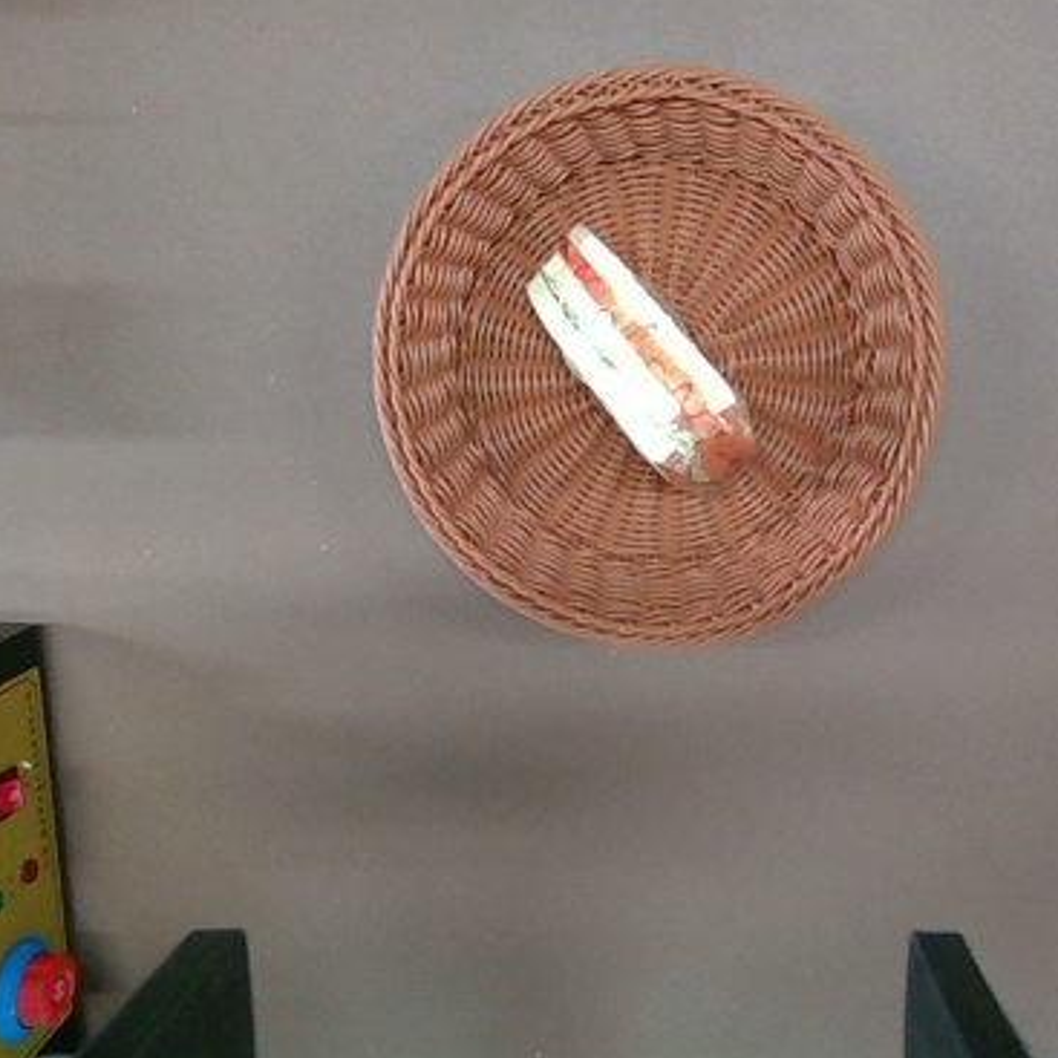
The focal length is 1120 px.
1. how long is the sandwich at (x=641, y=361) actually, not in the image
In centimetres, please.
Roughly 14.1 centimetres at its longest.
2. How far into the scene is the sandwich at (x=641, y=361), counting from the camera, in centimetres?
The sandwich at (x=641, y=361) sits about 52.7 centimetres away.
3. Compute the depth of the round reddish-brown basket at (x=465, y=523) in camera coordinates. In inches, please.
23.8 inches.
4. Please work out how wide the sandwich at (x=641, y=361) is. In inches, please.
About 2.0 inches.
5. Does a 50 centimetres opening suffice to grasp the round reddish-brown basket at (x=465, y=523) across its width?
yep
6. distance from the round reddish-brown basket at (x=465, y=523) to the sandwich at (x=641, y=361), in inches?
roughly 5.6 inches
